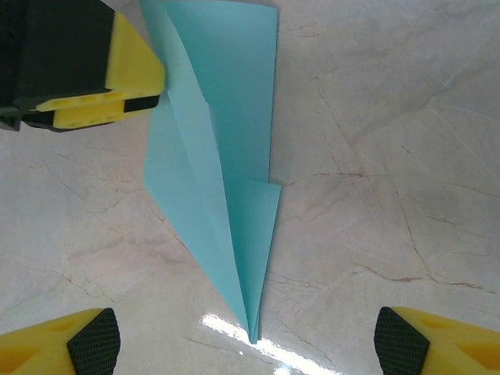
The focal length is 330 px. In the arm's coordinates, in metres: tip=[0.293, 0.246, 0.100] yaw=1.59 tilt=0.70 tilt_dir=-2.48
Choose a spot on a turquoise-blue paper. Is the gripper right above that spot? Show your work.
Turquoise-blue paper: at (206, 168)
Spot straight below the gripper: (325, 279)
Error right in the picture ≈ -0.069 m
Error up in the picture ≈ 0.064 m
Picture right, in the arm's axes = (cos(yaw), sin(yaw)) = (cos(1.59), sin(1.59)) = (-0.019, 1.000)
Picture up, in the arm's axes = (-sin(yaw), cos(yaw)) = (-1.000, -0.019)
Move = error right * picture right + error up * picture up = -0.069 * (-0.019, 1.000) + 0.064 * (-1.000, -0.019) = (-0.063, -0.070) m
Goal = tip + move = (0.293, 0.246) + (-0.063, -0.070) = (0.230, 0.176) m
Distance to move = sqrt((-0.063)^2 + (-0.070)^2) = 0.094 m
Lined up (within 0.02 m)? 0.094 >= 0.02, so no
